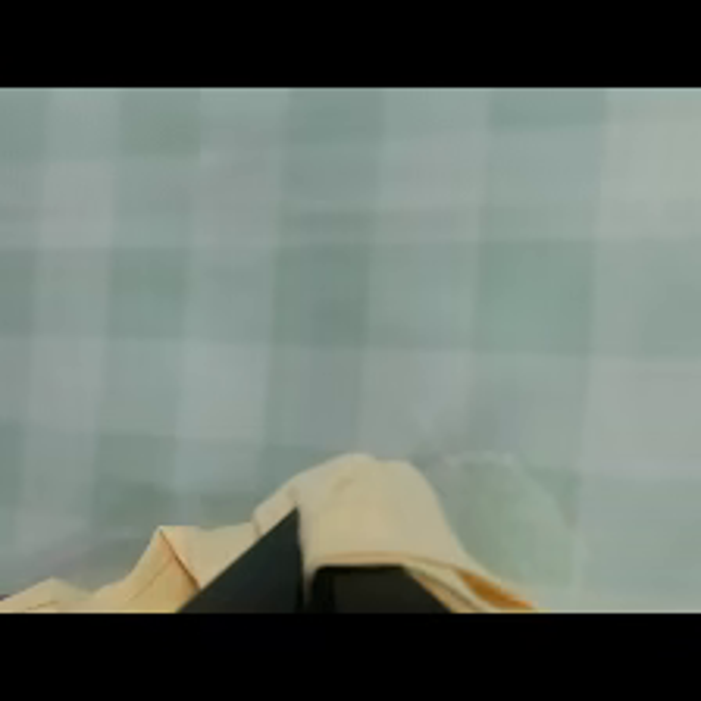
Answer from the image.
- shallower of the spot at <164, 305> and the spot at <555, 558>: spot at <555, 558>
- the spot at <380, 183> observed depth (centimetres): 26.2
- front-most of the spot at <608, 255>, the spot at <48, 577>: spot at <608, 255>
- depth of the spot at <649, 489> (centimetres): 22.7
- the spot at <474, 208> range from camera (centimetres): 25.0
